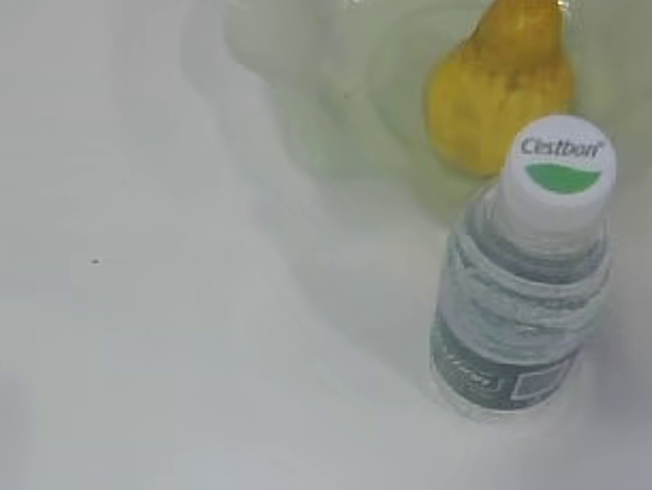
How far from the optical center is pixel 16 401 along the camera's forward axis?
462 millimetres

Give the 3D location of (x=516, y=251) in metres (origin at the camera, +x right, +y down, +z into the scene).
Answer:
(0.059, 0.002, 0.321)

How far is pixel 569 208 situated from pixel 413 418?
0.583ft

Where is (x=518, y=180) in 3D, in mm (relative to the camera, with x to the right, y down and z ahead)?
(55, -18, 299)

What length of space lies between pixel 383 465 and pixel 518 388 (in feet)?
0.250

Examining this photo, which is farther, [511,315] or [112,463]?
[112,463]

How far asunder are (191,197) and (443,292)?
0.171 metres

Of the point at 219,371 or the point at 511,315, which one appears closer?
the point at 511,315

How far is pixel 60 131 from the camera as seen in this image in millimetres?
523

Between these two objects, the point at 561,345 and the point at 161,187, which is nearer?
the point at 561,345

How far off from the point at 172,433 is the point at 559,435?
16.6 centimetres

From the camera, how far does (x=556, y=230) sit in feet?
1.005

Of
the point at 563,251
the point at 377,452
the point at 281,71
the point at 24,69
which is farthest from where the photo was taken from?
the point at 24,69

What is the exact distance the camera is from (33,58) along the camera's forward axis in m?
0.543

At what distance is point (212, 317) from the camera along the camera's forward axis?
475mm

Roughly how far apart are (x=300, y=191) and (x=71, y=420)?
0.148 metres

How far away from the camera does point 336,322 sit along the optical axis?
471 millimetres

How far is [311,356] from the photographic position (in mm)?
464

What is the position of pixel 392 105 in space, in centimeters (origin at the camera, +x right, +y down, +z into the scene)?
(3.3, -6.8, 51.9)

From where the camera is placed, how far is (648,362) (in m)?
0.455

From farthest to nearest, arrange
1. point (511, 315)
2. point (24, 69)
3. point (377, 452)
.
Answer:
point (24, 69) → point (377, 452) → point (511, 315)

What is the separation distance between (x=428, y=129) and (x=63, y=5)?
8.22 inches

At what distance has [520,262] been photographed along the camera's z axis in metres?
0.324
